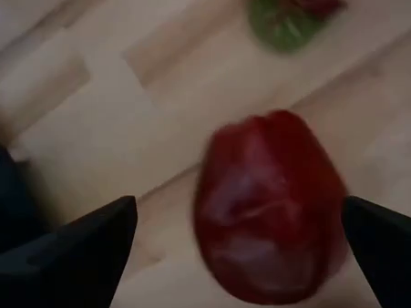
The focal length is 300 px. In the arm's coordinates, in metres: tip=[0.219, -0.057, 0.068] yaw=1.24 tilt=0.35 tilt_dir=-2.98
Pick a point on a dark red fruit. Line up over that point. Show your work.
Dark red fruit: at (270, 211)
Going straight down, the gripper lands at: (246, 207)
Gap right in the image ≈ 0.009 m
Gap up in the image ≈ -0.001 m
Image right, in the arm's axes = (cos(yaw), sin(yaw)) = (cos(1.24), sin(1.24)) = (0.325, 0.946)
Image up, in the arm's axes = (-sin(yaw), cos(yaw)) = (-0.946, 0.325)
Move = gap right * image right + gap up * image up = 0.009 * (0.325, 0.946) + (-0.001) * (-0.946, 0.325) = (0.004, 0.008) m
New position = tip + move = (0.219, -0.057) + (0.004, 0.008) = (0.223, -0.049) m
Distance to move = sqrt(0.004^2 + 0.008^2) = 0.009 m
Already lined up (within 0.02 m)? 0.009 < 0.02, so yes
